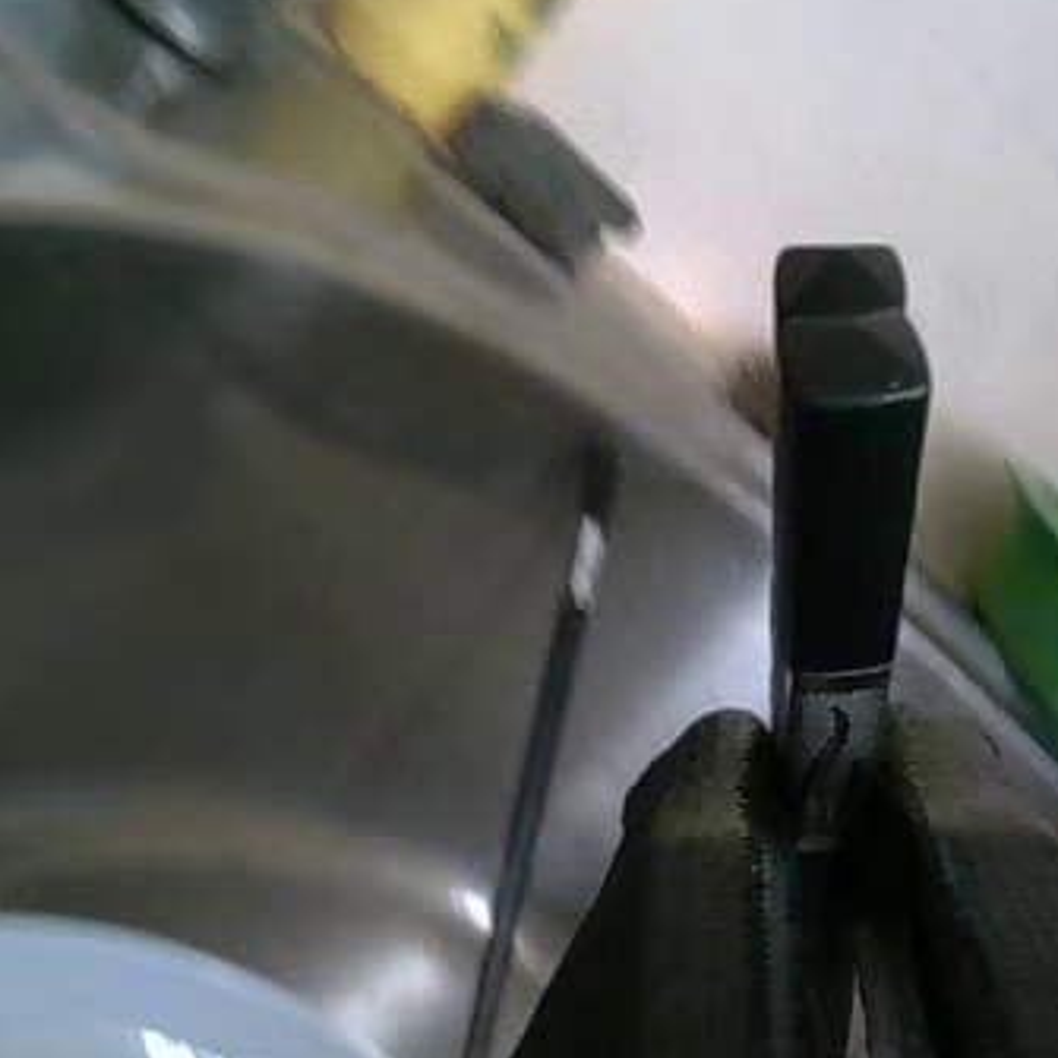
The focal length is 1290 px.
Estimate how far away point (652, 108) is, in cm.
39.0
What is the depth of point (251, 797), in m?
0.295
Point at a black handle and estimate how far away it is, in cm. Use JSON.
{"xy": [851, 355], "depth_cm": 8.1}
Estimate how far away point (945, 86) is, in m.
0.393
